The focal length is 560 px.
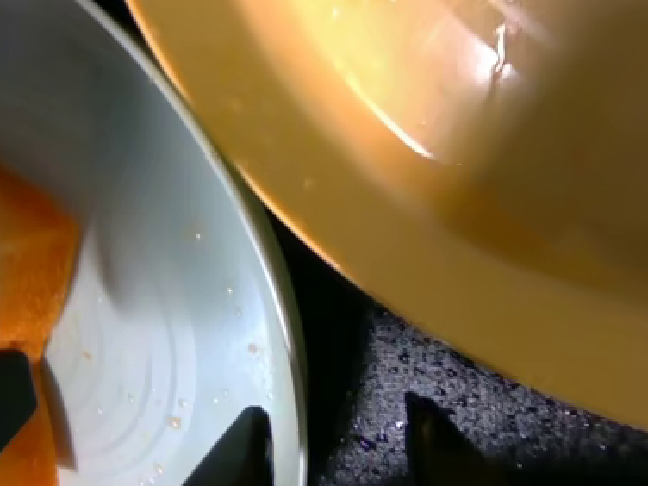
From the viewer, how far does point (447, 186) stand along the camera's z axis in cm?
9.5

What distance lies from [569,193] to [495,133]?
1.5 centimetres

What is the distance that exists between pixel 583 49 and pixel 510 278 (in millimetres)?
37

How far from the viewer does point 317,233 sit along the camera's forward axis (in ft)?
0.289

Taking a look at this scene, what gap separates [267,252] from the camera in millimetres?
109

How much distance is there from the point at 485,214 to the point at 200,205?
56 millimetres

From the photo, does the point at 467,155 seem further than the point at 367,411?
No

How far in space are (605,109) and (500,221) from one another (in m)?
0.023

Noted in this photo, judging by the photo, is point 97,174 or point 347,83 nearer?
point 347,83

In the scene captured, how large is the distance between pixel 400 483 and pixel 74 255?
98 mm

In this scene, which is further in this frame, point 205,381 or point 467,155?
point 205,381

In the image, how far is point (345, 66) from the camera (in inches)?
3.79

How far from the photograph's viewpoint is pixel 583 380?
79 mm

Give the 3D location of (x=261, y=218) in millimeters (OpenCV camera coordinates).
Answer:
(-12, -5, 110)

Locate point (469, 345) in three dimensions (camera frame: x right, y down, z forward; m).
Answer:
(0.022, 0.015, 0.082)

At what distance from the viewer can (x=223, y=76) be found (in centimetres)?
9.3

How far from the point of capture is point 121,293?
0.430 feet

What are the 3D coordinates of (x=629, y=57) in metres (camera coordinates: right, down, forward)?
(0.045, -0.027, 0.081)

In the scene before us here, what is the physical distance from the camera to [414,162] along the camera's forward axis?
0.096m

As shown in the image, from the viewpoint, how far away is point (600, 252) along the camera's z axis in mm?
89

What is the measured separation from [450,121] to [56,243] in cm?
9.2
